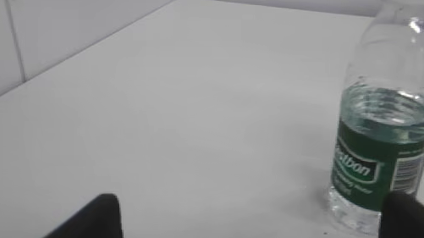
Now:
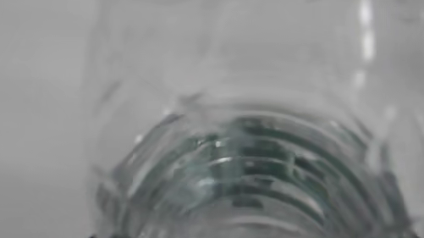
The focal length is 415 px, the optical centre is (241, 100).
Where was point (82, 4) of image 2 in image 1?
[257, 53]
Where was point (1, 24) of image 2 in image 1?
[215, 61]
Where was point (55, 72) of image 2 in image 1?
[252, 87]
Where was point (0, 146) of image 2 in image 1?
[236, 117]
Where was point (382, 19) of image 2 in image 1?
out of view
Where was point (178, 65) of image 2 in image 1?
[322, 90]
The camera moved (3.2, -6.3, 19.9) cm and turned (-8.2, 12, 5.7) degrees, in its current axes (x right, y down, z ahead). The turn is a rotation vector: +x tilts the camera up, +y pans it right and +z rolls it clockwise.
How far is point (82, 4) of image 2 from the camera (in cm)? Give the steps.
Same point in image 1: (257, 53)
Lens distortion: small
Without the rotation = (257, 53) rotated by (8.2, -12, -5.7) degrees = (161, -7)
Parallax in x = 161 - 82 = 79 px
Pixels from centre = 161 - 241 = -80 px
Depth = (focal length * move right - pixels from centre * move ahead) / parallax = (415 * 3.2 - (-80) * 19.9) / 79 = (1328 - (-1592)) / 79 = 2920 / 79 = 37.0 cm
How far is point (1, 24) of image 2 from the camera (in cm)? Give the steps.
Same point in image 1: (215, 61)
Lens distortion: small
Without the rotation = (215, 61) rotated by (8.2, -12, -5.7) degrees = (116, 5)
Parallax in x = 116 - 1 = 115 px
Pixels from centre = 116 - 241 = -125 px
Depth = (focal length * move right - pixels from centre * move ahead) / parallax = (415 * 3.2 - (-125) * 19.9) / 115 = (1328 - (-2487.5)) / 115 = 3815.5 / 115 = 33.2 cm
